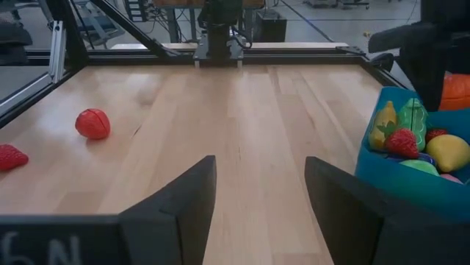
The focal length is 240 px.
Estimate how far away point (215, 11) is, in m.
0.543
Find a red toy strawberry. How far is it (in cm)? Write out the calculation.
Position in the image: (400, 144)
Edge pixels: (393, 153), (404, 128)
Apparent size = √((404 - 393)² + (153 - 128)²) = 27 px
True size ≈ 3.3 cm
Depth = focal length × true size / apparent size = 240 × 3.3 / 27 = 29.3 cm
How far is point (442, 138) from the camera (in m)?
0.299
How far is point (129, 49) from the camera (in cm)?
66.2
